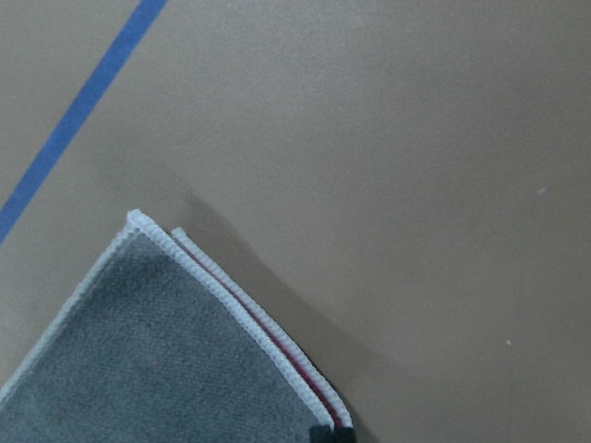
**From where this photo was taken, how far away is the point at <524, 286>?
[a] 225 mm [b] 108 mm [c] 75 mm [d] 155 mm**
[d]

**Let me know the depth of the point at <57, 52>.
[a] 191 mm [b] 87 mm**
[a]

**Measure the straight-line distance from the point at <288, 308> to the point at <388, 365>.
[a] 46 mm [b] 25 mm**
[a]

